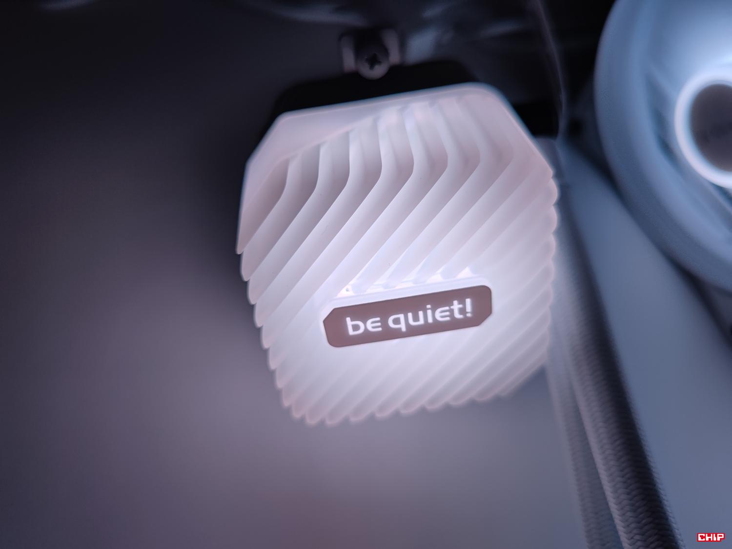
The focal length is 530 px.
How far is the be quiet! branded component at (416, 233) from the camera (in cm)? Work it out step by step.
Edge pixels: (397, 95), (397, 413)
True size ≈ 8.6 cm
Size in the image = 413 - 95 = 318 px
Depth = focal length · true size / size in the image = 530 · 8.6 / 318 = 14.3 cm
